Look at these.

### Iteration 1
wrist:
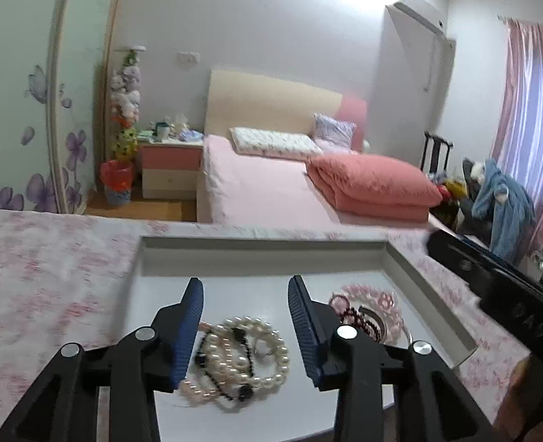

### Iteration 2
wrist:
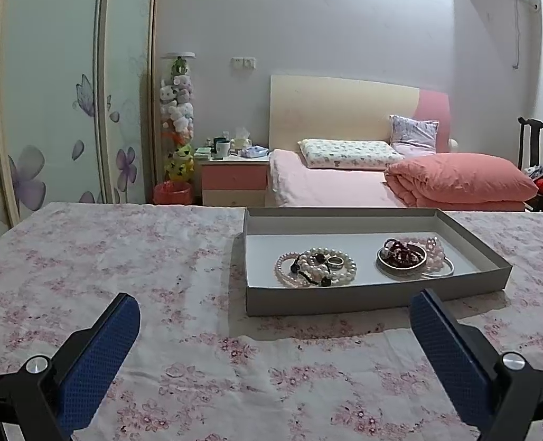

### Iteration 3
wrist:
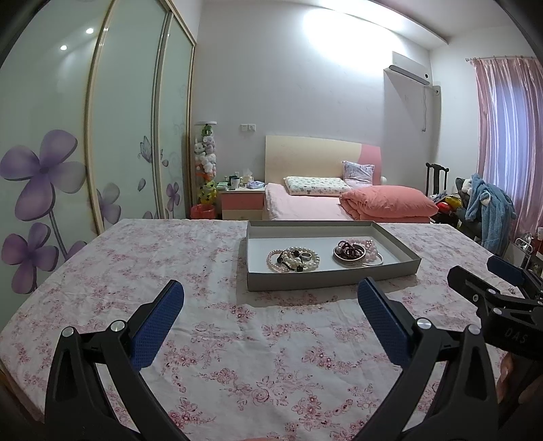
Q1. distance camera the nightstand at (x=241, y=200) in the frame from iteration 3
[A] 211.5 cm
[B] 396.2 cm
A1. A

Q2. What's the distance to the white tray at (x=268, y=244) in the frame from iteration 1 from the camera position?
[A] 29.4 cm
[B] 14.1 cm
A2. A

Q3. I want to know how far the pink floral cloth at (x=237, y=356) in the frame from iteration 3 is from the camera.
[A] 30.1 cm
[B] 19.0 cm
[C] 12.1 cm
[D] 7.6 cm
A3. B

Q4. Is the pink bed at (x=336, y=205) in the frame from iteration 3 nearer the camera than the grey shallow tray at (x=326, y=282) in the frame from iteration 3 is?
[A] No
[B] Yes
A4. A

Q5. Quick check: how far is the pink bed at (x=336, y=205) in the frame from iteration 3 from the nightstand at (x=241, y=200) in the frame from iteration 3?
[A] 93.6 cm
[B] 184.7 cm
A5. A

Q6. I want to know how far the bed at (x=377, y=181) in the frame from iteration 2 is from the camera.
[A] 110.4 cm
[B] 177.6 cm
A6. B

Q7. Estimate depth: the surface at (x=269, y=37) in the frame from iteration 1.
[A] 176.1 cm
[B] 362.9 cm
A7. A

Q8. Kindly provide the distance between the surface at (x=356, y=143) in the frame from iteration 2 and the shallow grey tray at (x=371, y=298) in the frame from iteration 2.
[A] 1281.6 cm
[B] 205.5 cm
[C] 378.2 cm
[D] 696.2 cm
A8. B

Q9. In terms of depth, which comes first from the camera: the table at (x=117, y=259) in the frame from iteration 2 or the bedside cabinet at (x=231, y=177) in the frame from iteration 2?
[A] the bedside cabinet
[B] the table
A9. B

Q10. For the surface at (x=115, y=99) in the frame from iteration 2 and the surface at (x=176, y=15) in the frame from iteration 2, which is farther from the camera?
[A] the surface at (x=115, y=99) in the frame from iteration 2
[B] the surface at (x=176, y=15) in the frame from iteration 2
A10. B

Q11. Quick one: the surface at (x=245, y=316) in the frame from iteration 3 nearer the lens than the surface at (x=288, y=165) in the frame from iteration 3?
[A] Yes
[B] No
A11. A

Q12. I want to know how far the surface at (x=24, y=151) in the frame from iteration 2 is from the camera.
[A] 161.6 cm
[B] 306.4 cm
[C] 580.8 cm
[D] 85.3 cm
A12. D

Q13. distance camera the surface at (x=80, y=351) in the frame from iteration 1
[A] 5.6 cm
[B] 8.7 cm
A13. A

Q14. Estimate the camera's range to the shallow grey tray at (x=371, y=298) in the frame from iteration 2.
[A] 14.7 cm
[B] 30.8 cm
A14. B

